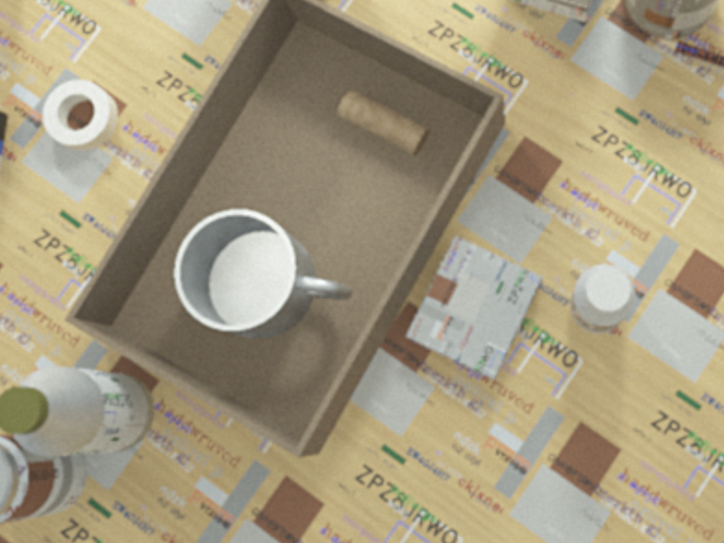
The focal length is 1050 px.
**Range to the mug near (249, 275)? Tell me briefly.**
I'd estimate 851 mm.

**Is point (352, 271) set back farther from the camera than point (613, 269)?**
yes

**Give the depth of point (487, 102) relative to the camera. Tell me briefly.**
That's 795 mm.

**For this image, determine the depth of point (417, 188). Tell me briefly.**
About 844 mm.

**how about point (134, 241), is it farther than 400 mm from the camera**
yes

**Estimate the distance from the camera to point (667, 152). Tell me briefly.**
Its depth is about 819 mm.

**Along the viewing direction, how far away is point (343, 382)? Tell me briefly.**
I'd say 768 mm.

